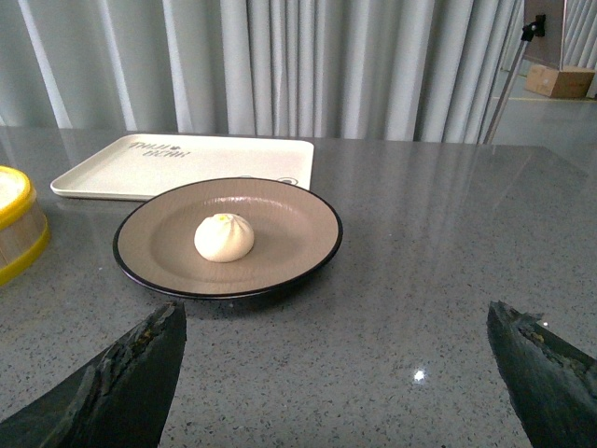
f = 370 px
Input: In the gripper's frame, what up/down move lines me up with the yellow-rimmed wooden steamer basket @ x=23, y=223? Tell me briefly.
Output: You'd move 11 centimetres down.
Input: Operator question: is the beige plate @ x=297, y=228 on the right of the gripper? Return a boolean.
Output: false
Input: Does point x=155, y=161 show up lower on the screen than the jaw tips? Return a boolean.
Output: False.
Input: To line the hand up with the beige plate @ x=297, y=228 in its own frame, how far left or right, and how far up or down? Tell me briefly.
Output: You'd move 1 centimetre left and 13 centimetres down.
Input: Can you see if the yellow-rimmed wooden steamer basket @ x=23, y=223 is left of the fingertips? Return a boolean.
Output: true
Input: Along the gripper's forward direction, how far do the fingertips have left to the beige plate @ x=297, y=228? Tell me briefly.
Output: Around 27 centimetres forward.
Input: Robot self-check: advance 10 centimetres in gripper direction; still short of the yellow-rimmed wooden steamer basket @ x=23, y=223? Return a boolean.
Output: true
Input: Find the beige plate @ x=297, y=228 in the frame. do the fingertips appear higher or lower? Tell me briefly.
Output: In the frame, the fingertips appear lower than the beige plate @ x=297, y=228.
